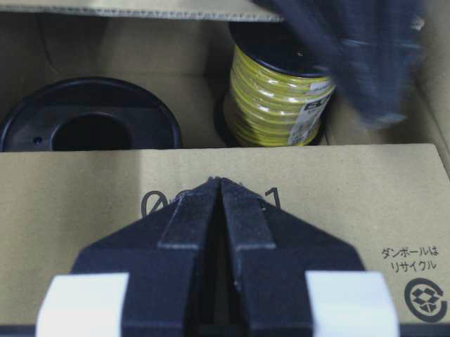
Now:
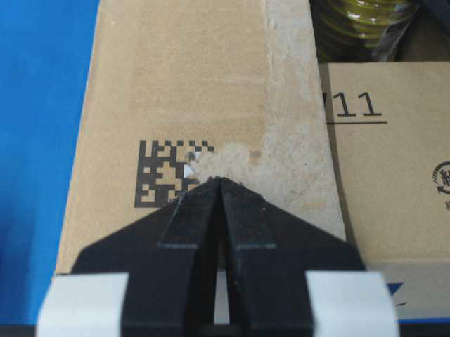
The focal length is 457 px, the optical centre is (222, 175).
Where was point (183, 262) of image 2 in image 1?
on the gripper
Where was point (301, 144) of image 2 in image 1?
hidden
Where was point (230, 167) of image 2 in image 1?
hidden
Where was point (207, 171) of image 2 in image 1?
hidden
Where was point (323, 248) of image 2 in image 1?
on the gripper
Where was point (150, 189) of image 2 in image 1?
out of view
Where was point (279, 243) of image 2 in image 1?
on the gripper
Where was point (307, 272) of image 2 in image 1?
on the gripper
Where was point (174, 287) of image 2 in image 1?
on the gripper
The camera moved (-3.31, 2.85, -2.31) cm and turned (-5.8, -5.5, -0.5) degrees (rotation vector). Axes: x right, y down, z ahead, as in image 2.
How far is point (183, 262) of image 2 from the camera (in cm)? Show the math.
Same point in image 1: it moves with the camera, so can't triangulate
Estimated depth ≈ 9.3 cm
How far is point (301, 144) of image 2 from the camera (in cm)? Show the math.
Same point in image 1: hidden, so can't triangulate
Estimated depth ≈ 18.1 cm
